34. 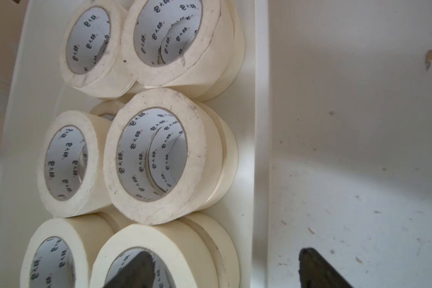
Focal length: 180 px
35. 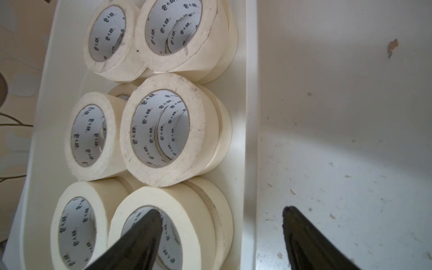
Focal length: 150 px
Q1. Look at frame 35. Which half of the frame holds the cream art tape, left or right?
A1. left

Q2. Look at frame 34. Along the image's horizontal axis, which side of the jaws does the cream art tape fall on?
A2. left

